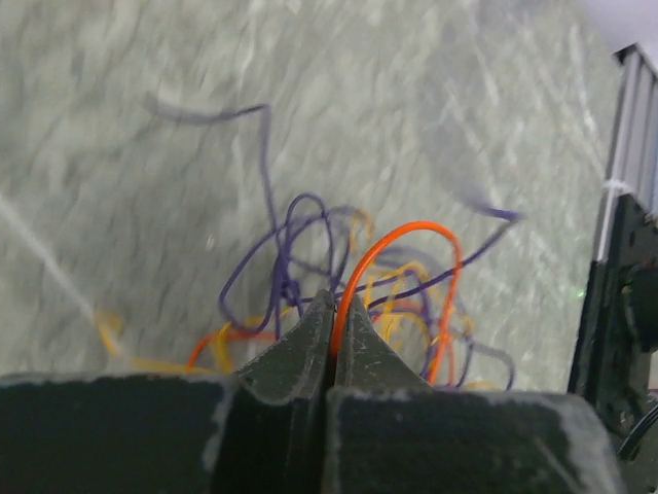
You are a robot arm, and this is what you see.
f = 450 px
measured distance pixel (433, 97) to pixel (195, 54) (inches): 5.6
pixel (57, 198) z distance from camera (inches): 6.1
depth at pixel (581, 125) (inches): 14.2
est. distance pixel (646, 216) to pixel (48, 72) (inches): 17.3
